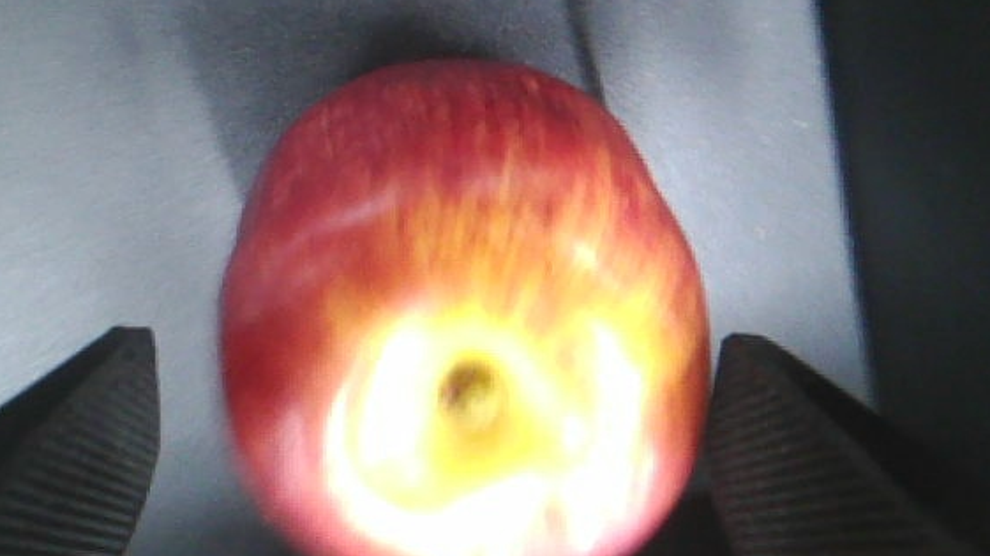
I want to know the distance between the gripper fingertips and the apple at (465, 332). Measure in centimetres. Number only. 1.7
